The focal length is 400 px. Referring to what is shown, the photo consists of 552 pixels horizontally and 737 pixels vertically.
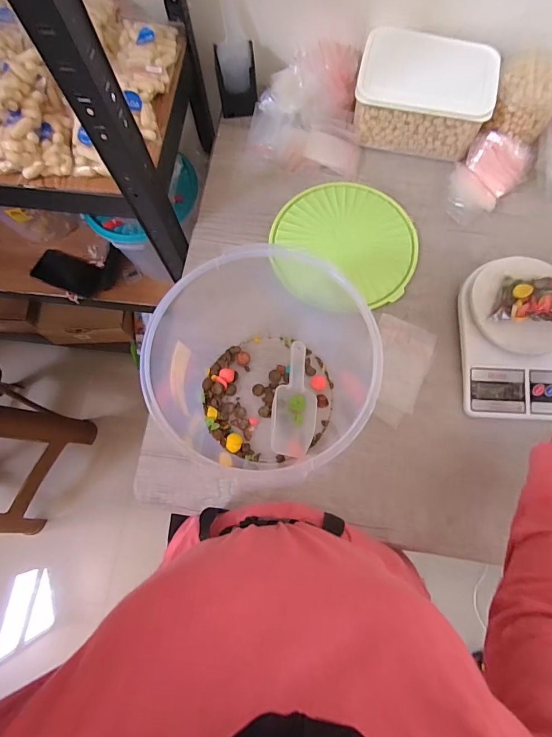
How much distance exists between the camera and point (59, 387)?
4.431ft

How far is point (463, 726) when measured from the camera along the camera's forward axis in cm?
18.7

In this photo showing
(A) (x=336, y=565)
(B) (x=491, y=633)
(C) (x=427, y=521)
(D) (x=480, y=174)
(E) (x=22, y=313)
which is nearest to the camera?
(A) (x=336, y=565)

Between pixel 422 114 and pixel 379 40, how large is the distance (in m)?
0.117

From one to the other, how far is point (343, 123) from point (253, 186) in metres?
0.163

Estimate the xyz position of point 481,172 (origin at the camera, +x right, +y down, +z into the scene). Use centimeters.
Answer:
(29.8, -28.4, 57.6)

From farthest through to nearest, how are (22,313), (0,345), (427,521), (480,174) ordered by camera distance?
(0,345) > (22,313) > (480,174) > (427,521)

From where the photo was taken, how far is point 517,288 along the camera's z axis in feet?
1.602

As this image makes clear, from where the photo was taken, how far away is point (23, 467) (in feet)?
4.406

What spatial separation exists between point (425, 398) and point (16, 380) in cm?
144.0

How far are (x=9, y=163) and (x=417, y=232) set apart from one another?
55.4 cm

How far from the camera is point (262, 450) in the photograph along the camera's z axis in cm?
50.2

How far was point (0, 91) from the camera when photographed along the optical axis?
0.478 meters

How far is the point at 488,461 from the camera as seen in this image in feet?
1.591

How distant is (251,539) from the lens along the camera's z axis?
309mm

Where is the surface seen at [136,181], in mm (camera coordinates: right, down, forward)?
(-174, -233, 496)

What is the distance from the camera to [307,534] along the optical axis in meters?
0.342

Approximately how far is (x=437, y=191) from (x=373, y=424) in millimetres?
358

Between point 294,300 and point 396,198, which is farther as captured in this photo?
point 396,198

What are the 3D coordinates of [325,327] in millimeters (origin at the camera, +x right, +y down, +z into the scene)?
(65, -54, 526)

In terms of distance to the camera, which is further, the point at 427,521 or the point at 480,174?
the point at 480,174

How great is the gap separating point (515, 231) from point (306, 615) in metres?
0.607

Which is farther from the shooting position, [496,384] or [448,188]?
[448,188]
